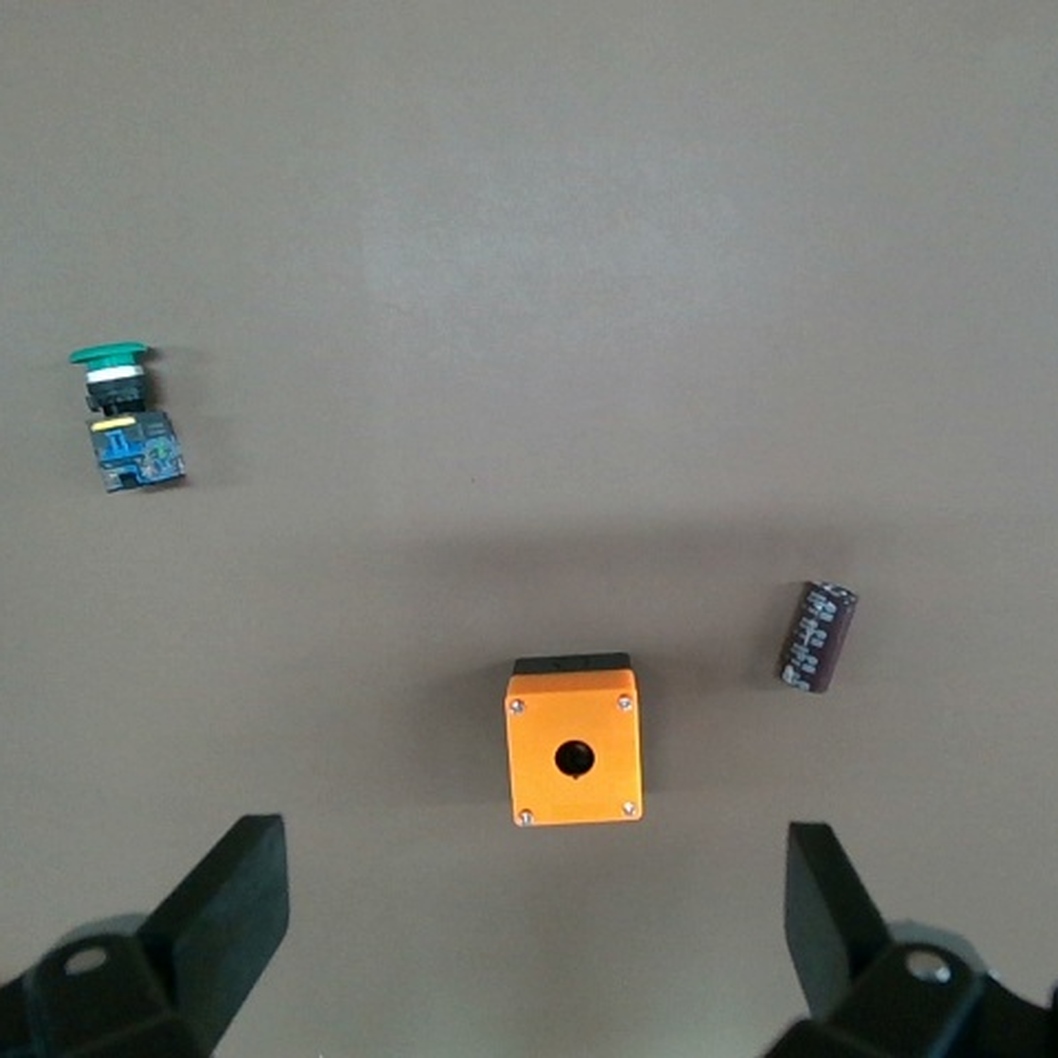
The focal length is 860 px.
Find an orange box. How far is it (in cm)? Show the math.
Pixel: (574, 706)
Edge pixels: (569, 658), (577, 823)
Span in the image = √((577 - 569)² + (823 - 658)²) = 165 px
Physical span ≈ 9.3 cm
Depth = focal length × physical span / span in the image = 860 × 9.3 / 165 = 48.5 cm
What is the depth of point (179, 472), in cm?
48.6
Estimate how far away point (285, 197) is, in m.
0.47
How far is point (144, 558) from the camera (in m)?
0.50
